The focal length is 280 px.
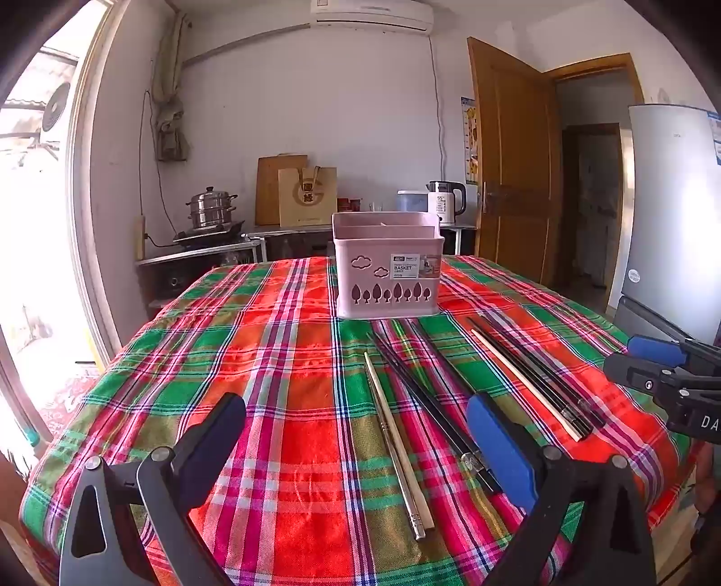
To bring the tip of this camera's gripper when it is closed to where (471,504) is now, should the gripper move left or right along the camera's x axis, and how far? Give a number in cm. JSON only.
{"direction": "right", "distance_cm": 7.1}

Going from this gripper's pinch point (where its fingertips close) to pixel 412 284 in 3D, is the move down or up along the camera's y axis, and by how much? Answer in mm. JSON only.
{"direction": "up", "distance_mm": 77}

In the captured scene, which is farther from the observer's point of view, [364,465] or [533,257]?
[533,257]

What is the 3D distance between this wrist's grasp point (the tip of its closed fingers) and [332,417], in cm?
9.7

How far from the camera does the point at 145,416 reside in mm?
191

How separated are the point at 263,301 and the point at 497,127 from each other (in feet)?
5.175

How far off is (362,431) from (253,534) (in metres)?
0.112

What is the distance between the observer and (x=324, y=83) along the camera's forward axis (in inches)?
51.23

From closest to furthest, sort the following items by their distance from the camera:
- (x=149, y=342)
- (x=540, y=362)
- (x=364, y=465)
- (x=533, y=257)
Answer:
(x=364, y=465) < (x=540, y=362) < (x=149, y=342) < (x=533, y=257)

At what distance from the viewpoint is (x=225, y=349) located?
30.3cm

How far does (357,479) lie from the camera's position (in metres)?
0.158

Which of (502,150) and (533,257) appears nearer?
(502,150)

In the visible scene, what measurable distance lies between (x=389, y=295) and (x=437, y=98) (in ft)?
6.114

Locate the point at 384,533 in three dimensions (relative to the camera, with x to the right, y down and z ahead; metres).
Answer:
(0.015, 0.123, 0.120)

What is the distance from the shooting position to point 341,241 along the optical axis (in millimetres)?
338

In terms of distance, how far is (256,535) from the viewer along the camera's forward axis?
0.374ft

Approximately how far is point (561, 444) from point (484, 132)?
1568 millimetres

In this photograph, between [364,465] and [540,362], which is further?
[540,362]

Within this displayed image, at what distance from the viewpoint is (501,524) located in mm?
114

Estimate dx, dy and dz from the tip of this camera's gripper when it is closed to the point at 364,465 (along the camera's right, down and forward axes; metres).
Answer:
(0.005, 0.067, 0.038)

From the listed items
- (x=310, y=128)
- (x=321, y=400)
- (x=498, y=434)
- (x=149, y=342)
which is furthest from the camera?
(x=310, y=128)

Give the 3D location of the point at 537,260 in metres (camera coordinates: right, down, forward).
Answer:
(1.235, -0.377, 1.586)

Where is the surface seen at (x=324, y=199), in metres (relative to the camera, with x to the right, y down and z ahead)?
(-0.175, -0.617, 1.376)

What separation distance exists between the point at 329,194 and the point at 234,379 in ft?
4.345

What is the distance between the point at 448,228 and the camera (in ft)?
4.274

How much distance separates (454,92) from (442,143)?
0.453 m

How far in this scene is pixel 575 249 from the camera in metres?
2.592
